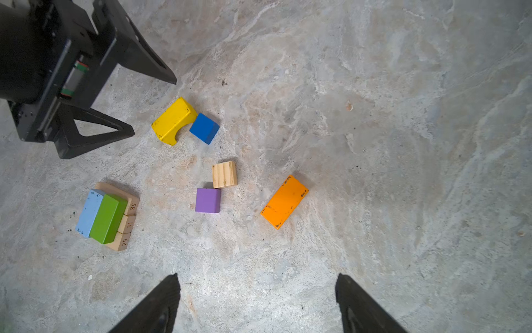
If I poke the right side of the orange bar seen at column 284, row 202, as seen in the image, does it move closer to the light-blue bar seen at column 90, row 212?
A. yes
B. no
A.
Would the left-right distance between the green bar seen at column 107, row 217 and the orange bar seen at column 284, row 202 start shrinking if the green bar seen at column 107, row 217 rolled toward the left of the picture?
A. yes
B. no
B.
Is a small rightward camera yaw a good way to centre the light-blue bar seen at column 90, row 212?
A. yes
B. no
B.
